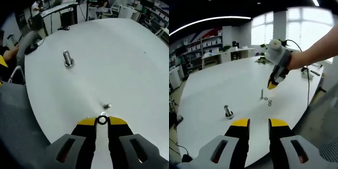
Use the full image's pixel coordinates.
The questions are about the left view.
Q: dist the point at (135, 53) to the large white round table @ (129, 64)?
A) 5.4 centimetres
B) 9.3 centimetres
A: B
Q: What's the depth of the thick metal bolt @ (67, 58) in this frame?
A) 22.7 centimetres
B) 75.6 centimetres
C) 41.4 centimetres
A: A
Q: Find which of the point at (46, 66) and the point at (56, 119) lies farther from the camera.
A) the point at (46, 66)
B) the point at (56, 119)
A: A
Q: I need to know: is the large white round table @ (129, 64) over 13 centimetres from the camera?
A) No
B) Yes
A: B
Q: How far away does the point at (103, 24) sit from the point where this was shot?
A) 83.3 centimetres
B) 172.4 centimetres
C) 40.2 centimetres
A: C
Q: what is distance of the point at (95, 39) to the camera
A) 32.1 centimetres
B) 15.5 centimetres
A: A
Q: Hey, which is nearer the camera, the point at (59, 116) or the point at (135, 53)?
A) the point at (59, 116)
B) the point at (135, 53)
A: A
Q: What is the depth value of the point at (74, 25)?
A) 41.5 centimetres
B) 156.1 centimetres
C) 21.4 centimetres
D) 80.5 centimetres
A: A
